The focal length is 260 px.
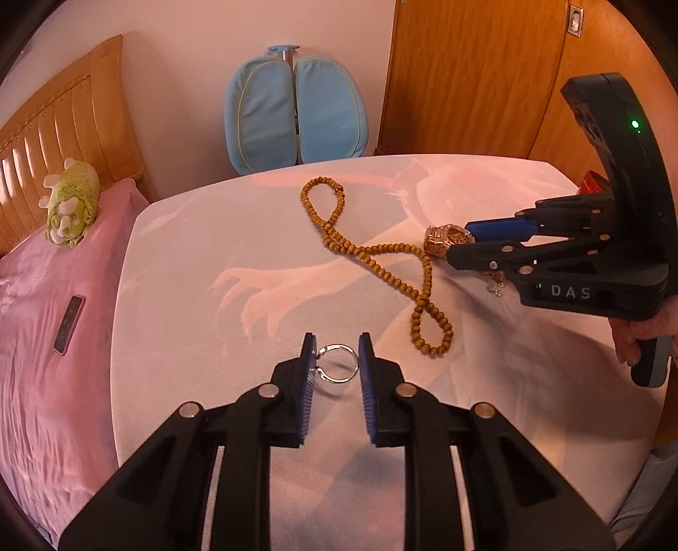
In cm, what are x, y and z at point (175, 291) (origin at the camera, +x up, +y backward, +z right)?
(-0.9, -15.9, -11.4)

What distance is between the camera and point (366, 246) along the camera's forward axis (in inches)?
7.64

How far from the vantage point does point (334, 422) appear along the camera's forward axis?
0.117 metres

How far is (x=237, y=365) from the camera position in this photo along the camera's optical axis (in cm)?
13.2

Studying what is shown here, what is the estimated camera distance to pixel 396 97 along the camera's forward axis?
91.4cm

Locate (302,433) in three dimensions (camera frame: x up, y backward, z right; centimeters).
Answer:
(-4.7, -6.7, -1.0)

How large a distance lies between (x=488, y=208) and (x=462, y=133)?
2.142ft

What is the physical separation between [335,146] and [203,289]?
0.726 m

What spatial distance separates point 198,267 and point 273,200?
93 mm

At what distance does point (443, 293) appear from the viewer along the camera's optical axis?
17.0cm

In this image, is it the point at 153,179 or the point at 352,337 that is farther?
the point at 153,179

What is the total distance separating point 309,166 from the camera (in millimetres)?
264

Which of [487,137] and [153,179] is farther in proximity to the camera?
[153,179]

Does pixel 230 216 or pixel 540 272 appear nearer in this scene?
pixel 540 272

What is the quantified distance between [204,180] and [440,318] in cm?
114.3

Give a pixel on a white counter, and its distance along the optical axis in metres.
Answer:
(178, 297), 0.156 metres

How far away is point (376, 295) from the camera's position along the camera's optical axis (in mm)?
167

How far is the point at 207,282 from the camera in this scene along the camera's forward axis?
16.5 centimetres

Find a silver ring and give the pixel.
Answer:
(338, 368)
